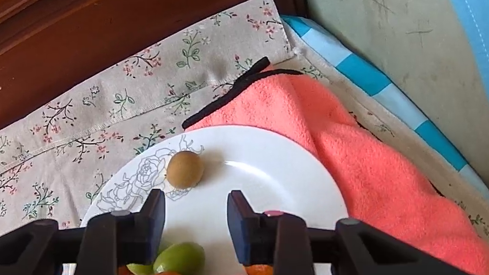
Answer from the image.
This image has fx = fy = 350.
What displacement of the pink towel located at x=362, y=157, in camera-frame left/right, up/down and forward/back, would make it coincide with the round brown fruit located at x=184, y=170?
Answer:
Left: 120 millimetres, down: 11 millimetres, forward: 38 millimetres
Going by the image alone, is the pink towel located at x=362, y=157 on the right or the left of the green fruit located at x=180, y=258?
Answer:
Right
Keeping the round brown fruit located at x=184, y=170 where it is, which way must the white plate located at x=268, y=171 be moved to reach it, right or left?
Answer:
Left
Is the width of the round brown fruit located at x=184, y=170 larger than 10 millimetres? Answer yes or no.
Answer:
Yes
in the photo, does the round brown fruit located at x=184, y=170 have to go down or up to get to the green fruit located at x=180, y=258?
Answer:
Down
What vertical direction in the picture is the green fruit located at x=180, y=258 from the white plate located at x=268, y=171, up or down?
Answer:
Down
